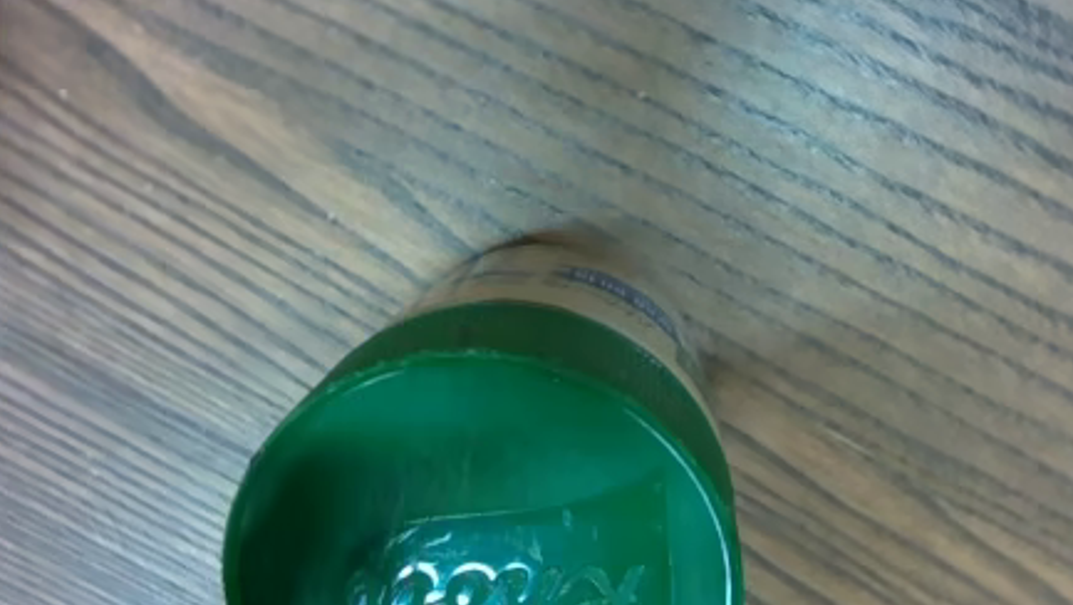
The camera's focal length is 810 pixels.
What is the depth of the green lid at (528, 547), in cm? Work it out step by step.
Actual size ~ 6.2 cm
Edges: (226, 586), (732, 521)
Size in pixels = sqrt((732 - 226)**2 + (586 - 521)**2) = 510 px
Distance from the camera = focal length * actual size / size in pixels = 810 * 6.2 / 510 = 9.8 cm
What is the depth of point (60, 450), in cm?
18.6
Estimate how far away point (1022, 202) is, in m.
0.168
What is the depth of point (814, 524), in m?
0.189
